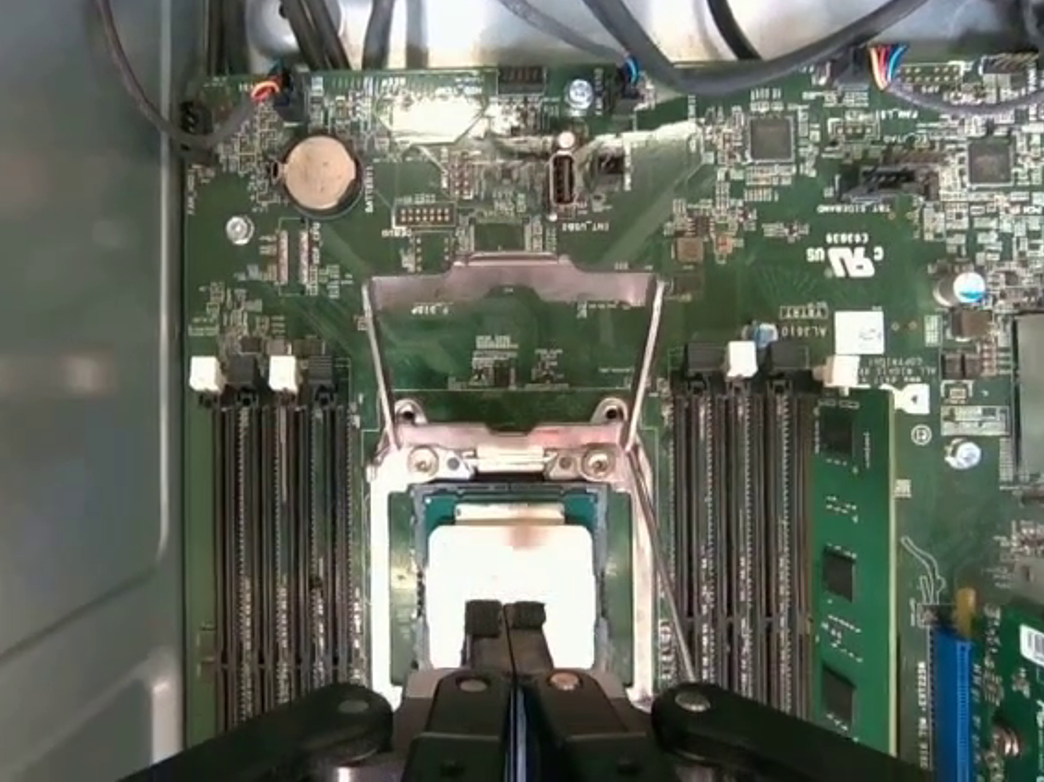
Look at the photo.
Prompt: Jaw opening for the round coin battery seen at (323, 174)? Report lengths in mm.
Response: Approximately 23 mm.

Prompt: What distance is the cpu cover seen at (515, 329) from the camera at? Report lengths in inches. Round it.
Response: Approximately 8 in.

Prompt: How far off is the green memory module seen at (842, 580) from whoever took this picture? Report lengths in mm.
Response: Approximately 175 mm.

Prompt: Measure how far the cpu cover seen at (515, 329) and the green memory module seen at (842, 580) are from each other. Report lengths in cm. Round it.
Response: Approximately 10 cm.

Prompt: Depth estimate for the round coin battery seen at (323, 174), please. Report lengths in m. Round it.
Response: Approximately 0.20 m.

